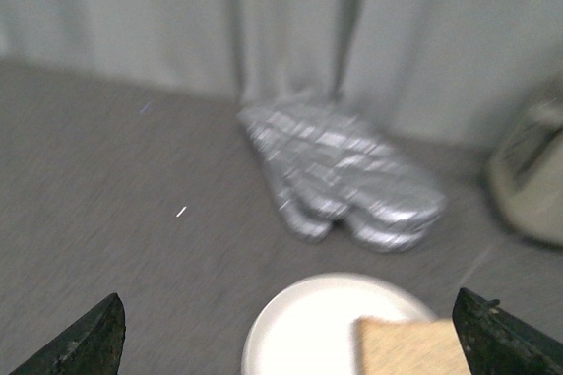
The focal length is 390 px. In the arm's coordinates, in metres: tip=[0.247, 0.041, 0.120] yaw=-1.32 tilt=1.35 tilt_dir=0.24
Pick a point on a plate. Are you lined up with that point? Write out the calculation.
Plate: at (308, 364)
Where the gripper would land, going straight down: below the picture
Offset right in the picture ≈ 0.061 m
Offset up in the picture ≈ 0.111 m
Picture right, in the arm's axes = (cos(yaw), sin(yaw)) = (cos(-1.32), sin(-1.32)) = (0.248, -0.969)
Picture up, in the arm's axes = (-sin(yaw), cos(yaw)) = (0.969, 0.248)
Move = offset right × picture right + offset up × picture up = 0.061 × (0.248, -0.969) + 0.111 × (0.969, 0.248) = (0.123, -0.032) m
Target = tip + move = (0.247, 0.041) + (0.123, -0.032) = (0.370, 0.009) m
Length of the move = √(0.123² + (-0.032)²) = 0.127 m
Lined up (within 0.02 m)? 0.127 ≥ 0.02, so no
